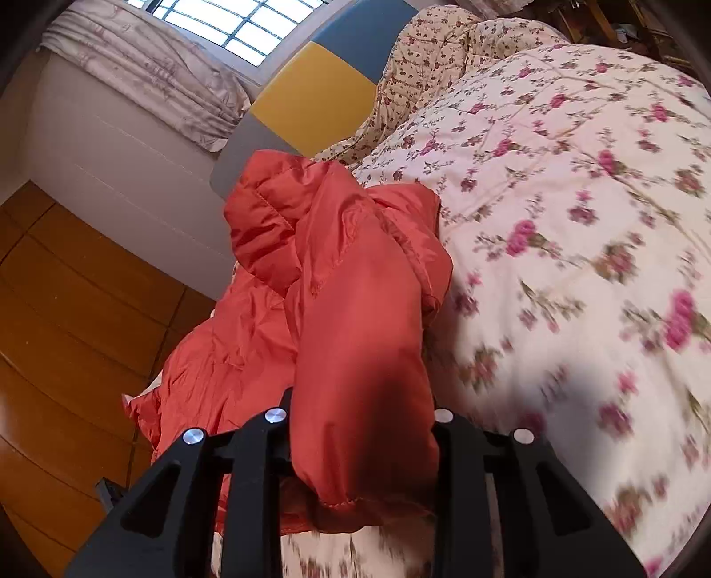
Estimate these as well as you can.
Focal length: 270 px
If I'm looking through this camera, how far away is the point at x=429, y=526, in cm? 10.3 centimetres, roughly.
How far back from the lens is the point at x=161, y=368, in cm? I'd estimate 125.7 centimetres.
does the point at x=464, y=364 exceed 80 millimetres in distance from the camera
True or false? True.
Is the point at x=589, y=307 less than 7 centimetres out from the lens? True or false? False.
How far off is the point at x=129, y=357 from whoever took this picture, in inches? I'd estimate 44.3 inches.
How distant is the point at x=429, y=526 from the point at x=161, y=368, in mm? They're about 1665 millimetres apart.
